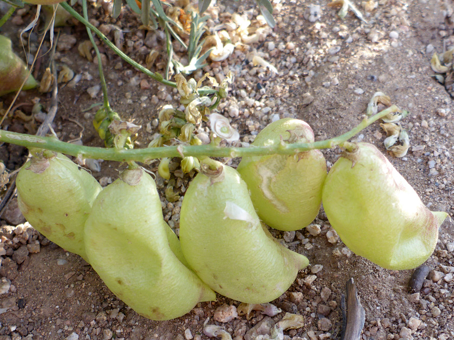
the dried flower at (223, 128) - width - 0.5 centimetres
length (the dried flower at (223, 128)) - 1.0 centimetres
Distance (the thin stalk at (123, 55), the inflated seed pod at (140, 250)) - 5.9 centimetres
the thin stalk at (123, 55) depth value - 16.5 centimetres
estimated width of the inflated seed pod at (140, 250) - 1.8 centimetres
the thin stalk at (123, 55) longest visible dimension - 4.7 centimetres
